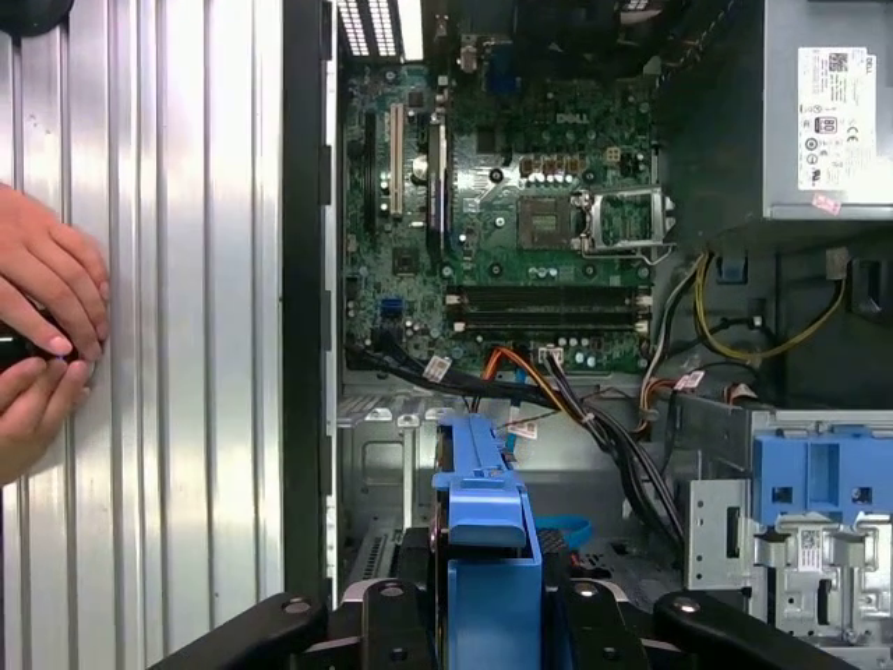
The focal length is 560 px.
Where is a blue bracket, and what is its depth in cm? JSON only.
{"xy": [832, 473], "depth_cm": 29.1}
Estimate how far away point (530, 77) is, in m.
0.40
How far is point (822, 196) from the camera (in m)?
0.30
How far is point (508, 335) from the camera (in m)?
0.44
